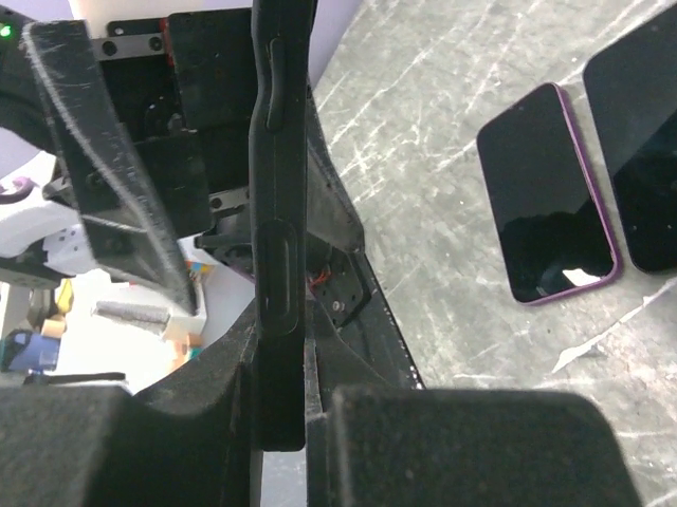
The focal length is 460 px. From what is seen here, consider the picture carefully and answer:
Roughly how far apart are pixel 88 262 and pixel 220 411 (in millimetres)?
486

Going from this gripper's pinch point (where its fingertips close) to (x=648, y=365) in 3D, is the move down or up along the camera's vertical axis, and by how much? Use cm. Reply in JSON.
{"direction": "down", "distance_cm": 4.2}

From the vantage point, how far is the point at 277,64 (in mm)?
91

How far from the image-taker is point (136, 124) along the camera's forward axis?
0.201 m

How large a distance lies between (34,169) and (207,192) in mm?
227

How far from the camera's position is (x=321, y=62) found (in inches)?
26.66

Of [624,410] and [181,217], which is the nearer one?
[181,217]

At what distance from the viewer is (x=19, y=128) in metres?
0.258

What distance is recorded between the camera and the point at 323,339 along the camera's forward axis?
4.16 inches

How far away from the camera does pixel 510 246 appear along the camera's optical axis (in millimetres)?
331

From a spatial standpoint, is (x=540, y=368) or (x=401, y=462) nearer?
(x=401, y=462)

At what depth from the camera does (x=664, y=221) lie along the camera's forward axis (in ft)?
0.835

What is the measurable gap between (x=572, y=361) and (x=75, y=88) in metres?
0.299

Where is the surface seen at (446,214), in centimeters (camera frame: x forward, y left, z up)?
(39.7, -9.1, 3.3)

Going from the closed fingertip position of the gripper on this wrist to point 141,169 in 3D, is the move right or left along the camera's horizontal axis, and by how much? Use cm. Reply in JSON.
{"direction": "left", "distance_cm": 5.9}

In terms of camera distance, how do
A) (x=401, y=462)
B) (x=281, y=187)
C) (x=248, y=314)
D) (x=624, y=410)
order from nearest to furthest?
(x=401, y=462) < (x=281, y=187) < (x=248, y=314) < (x=624, y=410)

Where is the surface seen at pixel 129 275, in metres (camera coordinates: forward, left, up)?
(0.190, 0.089, -0.009)

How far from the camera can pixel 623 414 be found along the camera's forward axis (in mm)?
260

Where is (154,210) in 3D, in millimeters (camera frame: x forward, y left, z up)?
(162, 67, 16)

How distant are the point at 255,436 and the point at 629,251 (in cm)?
25.1

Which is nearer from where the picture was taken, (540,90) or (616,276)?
(616,276)

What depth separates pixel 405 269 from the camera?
16.82 inches

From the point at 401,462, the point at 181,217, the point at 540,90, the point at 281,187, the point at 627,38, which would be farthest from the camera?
the point at 540,90

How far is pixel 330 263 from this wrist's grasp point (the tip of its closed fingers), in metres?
0.368

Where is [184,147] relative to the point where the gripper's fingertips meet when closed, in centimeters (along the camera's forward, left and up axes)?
(6.2, 5.6, 6.8)

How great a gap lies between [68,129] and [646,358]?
0.991ft

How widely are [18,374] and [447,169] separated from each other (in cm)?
299.6
